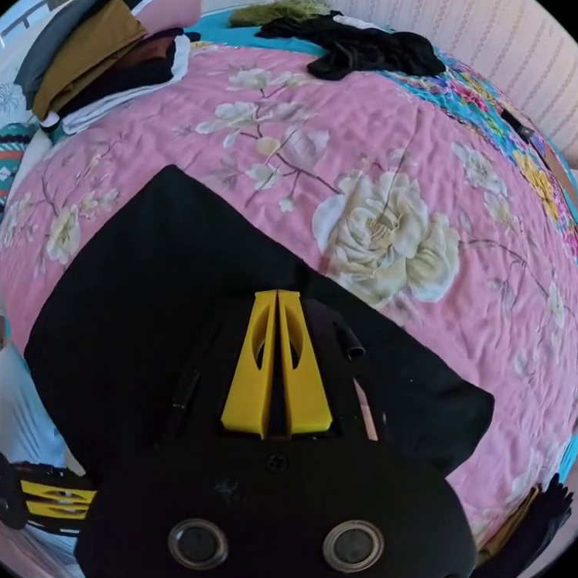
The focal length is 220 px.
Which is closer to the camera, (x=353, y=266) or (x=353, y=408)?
(x=353, y=408)

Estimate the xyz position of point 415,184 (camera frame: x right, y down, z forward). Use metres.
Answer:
(0.163, -0.133, 0.233)

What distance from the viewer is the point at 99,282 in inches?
6.96

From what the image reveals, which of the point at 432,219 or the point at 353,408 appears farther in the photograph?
the point at 432,219

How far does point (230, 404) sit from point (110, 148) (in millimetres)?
412

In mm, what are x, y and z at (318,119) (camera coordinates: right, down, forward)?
(46, -247, 261)

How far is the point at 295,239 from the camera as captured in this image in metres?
0.222

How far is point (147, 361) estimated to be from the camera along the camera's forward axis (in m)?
0.164

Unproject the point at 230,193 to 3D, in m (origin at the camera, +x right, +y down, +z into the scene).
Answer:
(-0.065, -0.109, 0.228)

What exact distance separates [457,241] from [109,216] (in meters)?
0.430

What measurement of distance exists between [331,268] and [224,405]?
0.174 meters

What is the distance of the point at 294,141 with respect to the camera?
250 millimetres

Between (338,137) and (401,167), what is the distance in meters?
0.094

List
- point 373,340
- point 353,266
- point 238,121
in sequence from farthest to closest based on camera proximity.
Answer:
point 238,121 > point 353,266 > point 373,340

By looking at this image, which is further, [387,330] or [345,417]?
[387,330]

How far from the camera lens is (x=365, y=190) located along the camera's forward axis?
0.235 meters

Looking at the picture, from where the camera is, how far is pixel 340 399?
2.52 inches

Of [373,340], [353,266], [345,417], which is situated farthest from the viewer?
[353,266]

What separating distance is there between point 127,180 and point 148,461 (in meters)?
0.317

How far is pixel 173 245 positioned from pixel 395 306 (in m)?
0.224

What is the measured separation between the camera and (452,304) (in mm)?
199

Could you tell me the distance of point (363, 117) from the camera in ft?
0.858

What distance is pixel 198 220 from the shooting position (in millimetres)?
200
